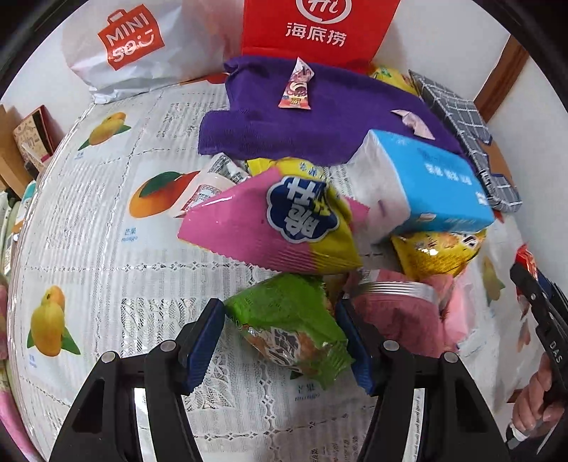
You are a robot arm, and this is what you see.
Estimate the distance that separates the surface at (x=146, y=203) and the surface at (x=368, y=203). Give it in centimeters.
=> 19 centimeters
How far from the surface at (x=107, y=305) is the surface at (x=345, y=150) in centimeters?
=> 24 centimeters
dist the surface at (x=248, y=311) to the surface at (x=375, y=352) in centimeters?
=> 6 centimeters
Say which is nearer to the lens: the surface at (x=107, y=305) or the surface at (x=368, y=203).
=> the surface at (x=107, y=305)
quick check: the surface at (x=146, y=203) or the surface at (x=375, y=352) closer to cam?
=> the surface at (x=375, y=352)
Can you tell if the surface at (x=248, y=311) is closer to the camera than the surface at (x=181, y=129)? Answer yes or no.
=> yes
